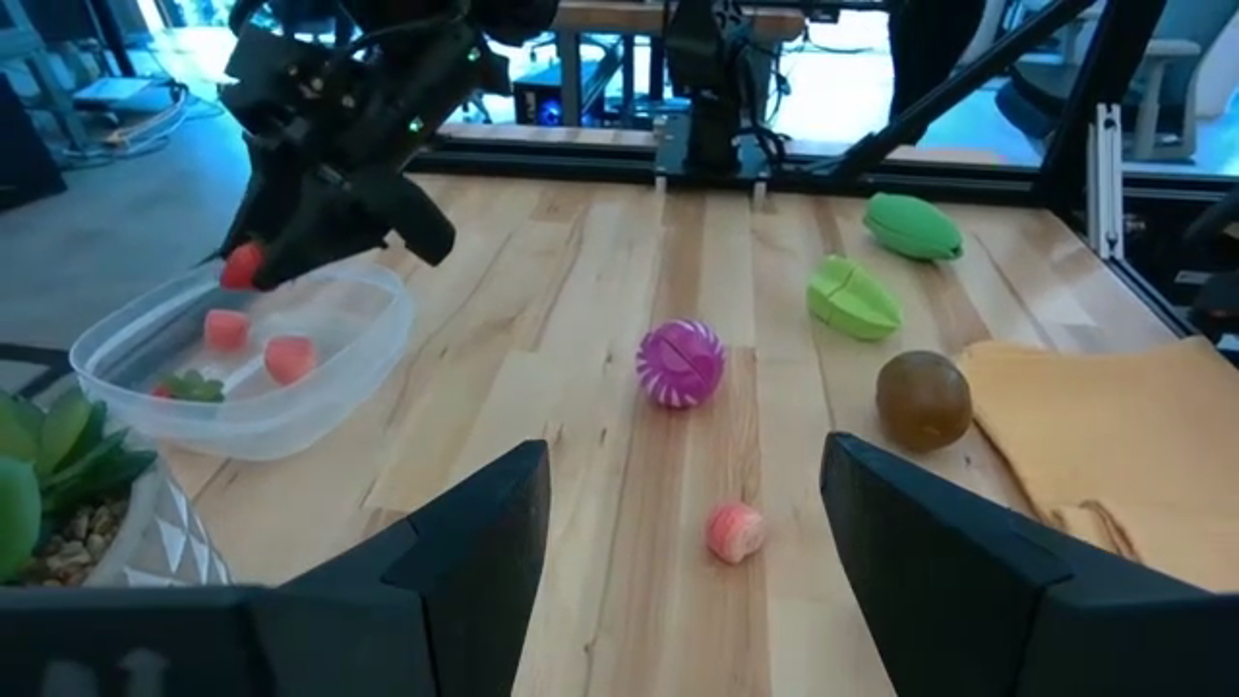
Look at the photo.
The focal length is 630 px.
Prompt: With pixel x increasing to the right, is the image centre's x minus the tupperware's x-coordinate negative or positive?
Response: positive

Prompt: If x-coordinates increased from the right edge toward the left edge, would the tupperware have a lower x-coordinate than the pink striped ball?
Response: no

